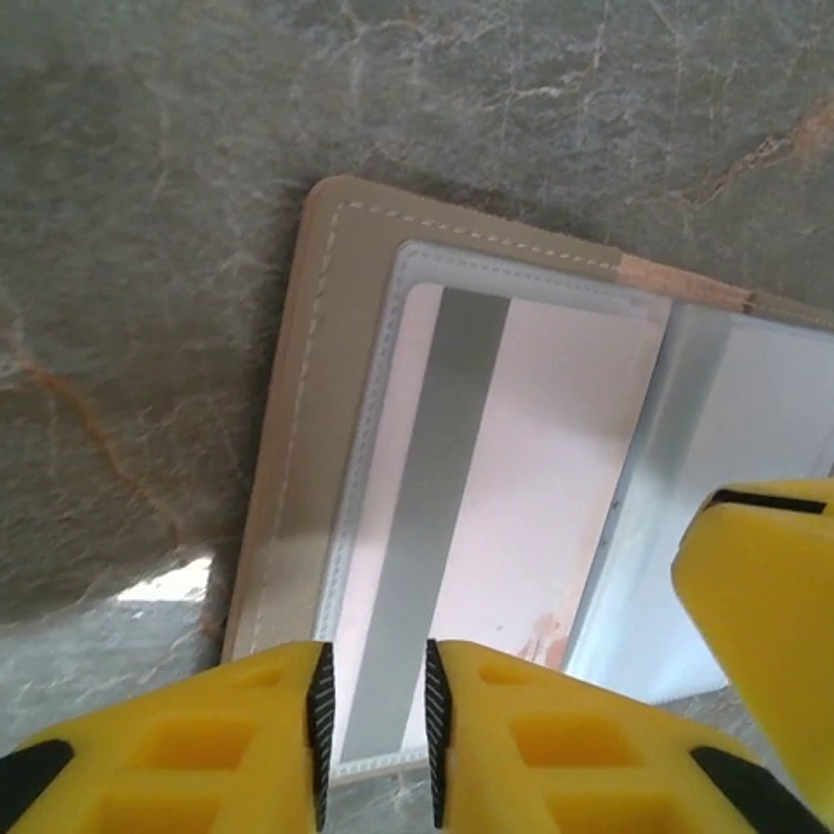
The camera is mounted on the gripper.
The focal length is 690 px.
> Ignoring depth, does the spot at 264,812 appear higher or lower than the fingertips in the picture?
lower
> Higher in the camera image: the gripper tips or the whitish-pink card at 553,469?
the whitish-pink card at 553,469
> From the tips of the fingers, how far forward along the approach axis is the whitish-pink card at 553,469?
approximately 41 mm
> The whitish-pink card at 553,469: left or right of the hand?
right
